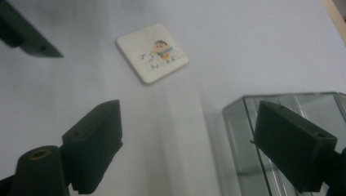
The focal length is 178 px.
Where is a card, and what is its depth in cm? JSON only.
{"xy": [151, 51], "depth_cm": 19.2}
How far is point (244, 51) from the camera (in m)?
0.23
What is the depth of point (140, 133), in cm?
16.1
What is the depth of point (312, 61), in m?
0.27
